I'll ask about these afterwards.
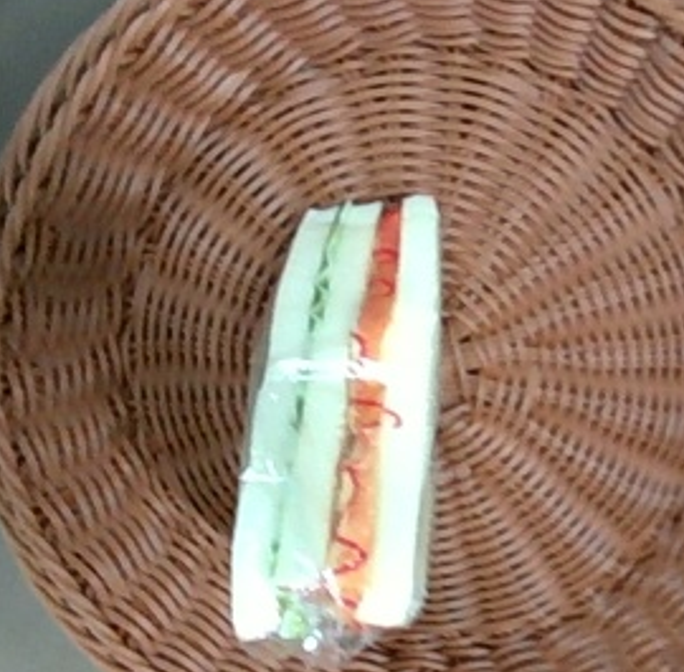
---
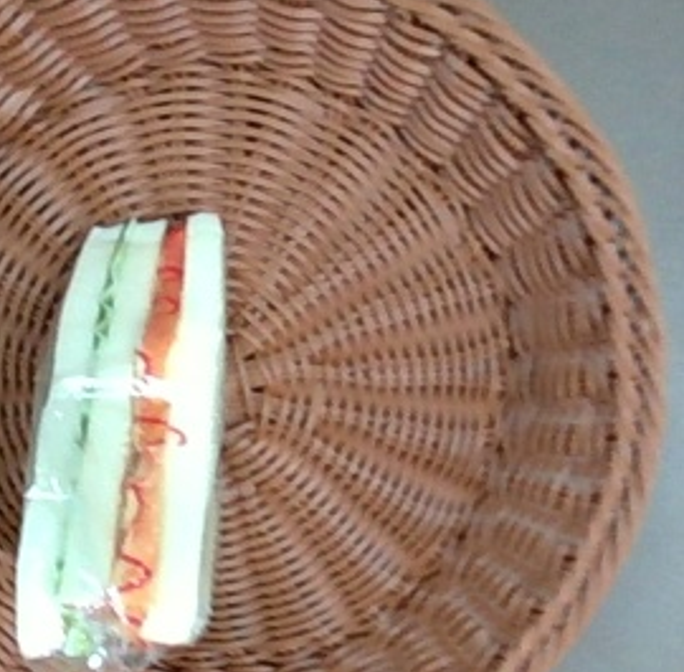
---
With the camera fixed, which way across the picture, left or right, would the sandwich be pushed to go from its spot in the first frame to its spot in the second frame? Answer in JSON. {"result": "left"}
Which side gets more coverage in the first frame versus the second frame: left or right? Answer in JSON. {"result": "left"}
